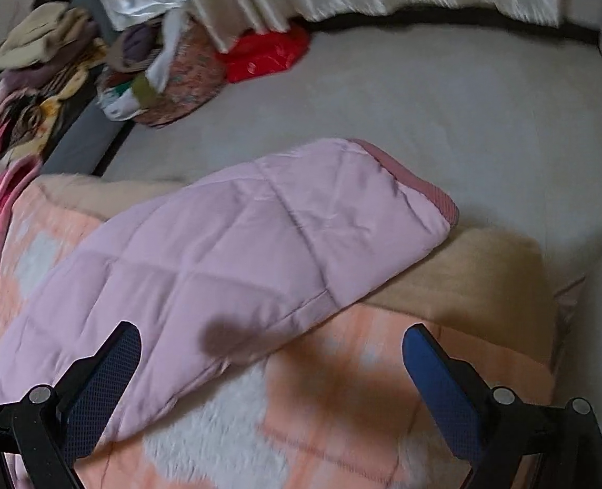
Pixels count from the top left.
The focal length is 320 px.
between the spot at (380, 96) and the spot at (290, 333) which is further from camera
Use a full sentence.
Ranking the spot at (380, 96) and the spot at (290, 333) by depth, the farther comes out as the spot at (380, 96).
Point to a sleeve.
(253, 240)
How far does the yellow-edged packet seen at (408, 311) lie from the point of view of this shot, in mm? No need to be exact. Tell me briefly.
The camera can't see the yellow-edged packet from here.
